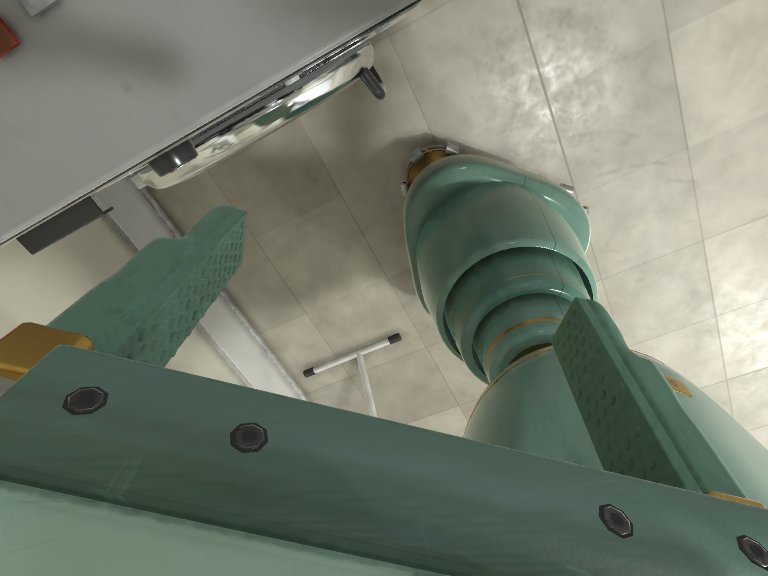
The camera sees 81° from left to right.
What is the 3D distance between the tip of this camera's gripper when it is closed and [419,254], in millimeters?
906

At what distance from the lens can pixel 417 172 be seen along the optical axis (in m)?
1.137

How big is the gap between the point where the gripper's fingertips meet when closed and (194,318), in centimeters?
6.8

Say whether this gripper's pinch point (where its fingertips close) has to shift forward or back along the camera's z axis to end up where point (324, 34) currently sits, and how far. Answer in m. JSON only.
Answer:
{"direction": "forward", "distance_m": 0.217}

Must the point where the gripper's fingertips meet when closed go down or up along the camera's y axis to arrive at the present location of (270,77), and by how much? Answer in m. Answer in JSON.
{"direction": "up", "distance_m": 0.178}

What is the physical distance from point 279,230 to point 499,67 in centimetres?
75.6

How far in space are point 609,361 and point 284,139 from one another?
4.062 ft

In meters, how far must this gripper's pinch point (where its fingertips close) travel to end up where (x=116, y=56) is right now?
0.378

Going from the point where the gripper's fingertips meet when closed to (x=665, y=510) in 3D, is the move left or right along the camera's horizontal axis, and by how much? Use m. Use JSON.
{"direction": "right", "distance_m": 0.033}

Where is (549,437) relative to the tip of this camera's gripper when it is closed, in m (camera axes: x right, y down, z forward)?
(0.139, 0.136, 0.247)

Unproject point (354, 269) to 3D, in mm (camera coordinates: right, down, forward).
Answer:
(-94, -59, 1429)

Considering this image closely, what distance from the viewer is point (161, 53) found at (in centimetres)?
37.8

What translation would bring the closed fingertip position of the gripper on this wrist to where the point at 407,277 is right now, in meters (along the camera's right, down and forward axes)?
(0.067, -0.031, 1.288)

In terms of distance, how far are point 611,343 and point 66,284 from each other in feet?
3.730

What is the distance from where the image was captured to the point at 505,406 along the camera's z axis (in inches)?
18.31

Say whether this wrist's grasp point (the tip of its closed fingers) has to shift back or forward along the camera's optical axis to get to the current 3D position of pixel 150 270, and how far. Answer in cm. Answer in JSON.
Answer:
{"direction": "back", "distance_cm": 4.9}

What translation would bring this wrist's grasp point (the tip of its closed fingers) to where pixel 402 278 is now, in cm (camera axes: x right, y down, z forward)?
(5.1, -2.8, 129.0)

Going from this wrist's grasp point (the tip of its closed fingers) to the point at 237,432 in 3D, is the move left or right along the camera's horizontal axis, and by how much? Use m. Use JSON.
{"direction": "left", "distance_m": 0.027}

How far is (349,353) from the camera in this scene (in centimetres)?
157.8

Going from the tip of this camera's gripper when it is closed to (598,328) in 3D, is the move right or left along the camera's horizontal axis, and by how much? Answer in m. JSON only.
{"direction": "right", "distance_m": 0.056}
